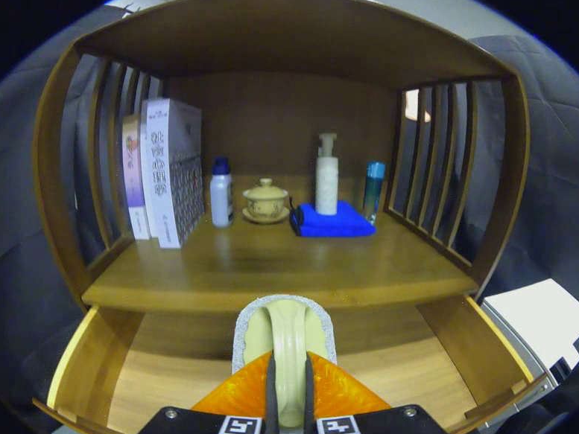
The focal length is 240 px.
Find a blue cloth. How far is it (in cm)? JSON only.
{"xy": [347, 224], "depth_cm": 40.0}
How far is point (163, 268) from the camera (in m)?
0.289
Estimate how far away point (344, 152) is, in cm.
48.1
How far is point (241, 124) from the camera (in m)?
0.425
